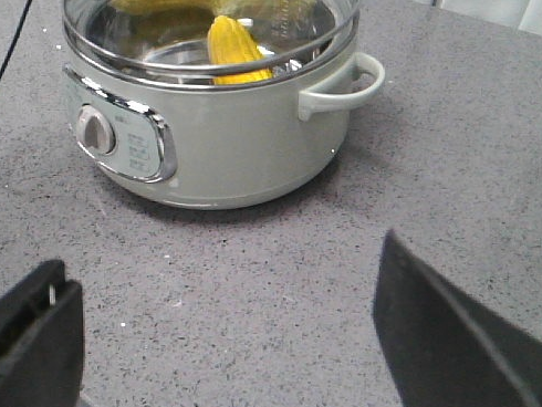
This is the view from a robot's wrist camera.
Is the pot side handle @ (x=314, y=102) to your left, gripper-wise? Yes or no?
no

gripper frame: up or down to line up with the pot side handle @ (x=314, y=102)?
Go down.

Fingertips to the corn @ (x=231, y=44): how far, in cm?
It's 37.9 cm.

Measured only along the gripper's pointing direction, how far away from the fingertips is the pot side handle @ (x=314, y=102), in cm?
26.2 cm forward.

